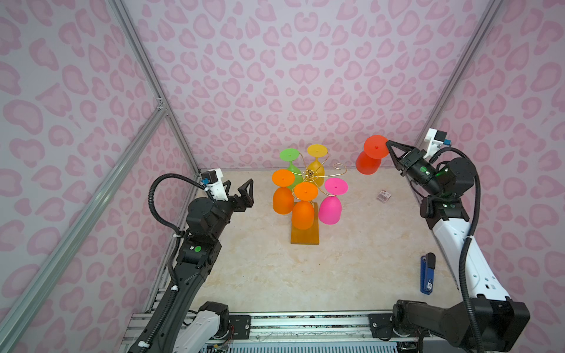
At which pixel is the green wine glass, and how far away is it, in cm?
(290, 155), 82.3 cm
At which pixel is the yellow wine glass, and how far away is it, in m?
(315, 171), 0.787 m
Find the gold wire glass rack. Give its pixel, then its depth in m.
(298, 236), 0.947 m
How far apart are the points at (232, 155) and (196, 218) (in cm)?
74.5
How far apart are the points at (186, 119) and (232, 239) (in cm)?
59.1
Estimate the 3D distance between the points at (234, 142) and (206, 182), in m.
0.60
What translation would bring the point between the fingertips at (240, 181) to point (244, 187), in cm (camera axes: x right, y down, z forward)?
2.9, 2.1, -8.2
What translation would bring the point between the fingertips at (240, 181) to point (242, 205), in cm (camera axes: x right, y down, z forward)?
2.1, 7.3, -6.4
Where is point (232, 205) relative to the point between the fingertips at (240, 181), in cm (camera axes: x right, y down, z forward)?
-0.5, 7.1, -8.3
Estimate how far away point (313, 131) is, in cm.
108.5
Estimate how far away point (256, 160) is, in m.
1.22
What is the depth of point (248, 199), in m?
0.62
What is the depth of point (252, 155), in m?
1.20
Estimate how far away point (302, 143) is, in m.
1.14
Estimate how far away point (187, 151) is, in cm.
113.7
